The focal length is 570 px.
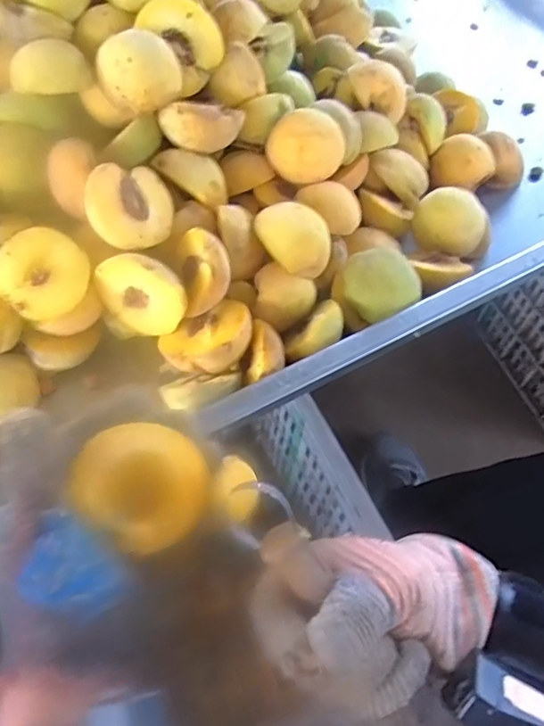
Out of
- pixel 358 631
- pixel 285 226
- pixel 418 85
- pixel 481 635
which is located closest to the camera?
pixel 358 631

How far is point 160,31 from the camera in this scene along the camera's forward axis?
1.524 ft

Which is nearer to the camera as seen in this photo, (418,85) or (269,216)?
(269,216)

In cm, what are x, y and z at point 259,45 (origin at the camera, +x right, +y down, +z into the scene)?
(-1.1, -28.2, 50.7)

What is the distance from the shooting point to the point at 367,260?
1.576 feet

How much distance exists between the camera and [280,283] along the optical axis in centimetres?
46.8

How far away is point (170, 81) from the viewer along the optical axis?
17.87 inches

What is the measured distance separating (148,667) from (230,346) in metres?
0.23

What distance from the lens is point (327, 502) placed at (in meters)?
0.58

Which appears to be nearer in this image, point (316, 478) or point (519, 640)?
point (519, 640)

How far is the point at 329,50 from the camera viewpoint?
60.1 centimetres

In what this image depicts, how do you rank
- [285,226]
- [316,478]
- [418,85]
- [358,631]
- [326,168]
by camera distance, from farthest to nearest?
[418,85] → [316,478] → [326,168] → [285,226] → [358,631]

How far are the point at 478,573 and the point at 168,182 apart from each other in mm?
369

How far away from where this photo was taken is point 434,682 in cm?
27.8

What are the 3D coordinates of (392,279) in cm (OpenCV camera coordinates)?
(10.0, -6.9, 47.5)

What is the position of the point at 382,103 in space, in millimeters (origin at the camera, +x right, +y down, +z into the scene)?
(109, -257, 566)

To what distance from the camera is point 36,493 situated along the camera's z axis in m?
0.26

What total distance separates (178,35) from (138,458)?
14.19 inches

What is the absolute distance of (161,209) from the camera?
0.46 meters

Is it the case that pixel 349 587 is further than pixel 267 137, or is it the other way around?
pixel 267 137

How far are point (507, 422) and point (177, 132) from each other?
71.8cm

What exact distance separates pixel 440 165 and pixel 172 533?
49.7 centimetres

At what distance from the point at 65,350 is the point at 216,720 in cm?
31.1
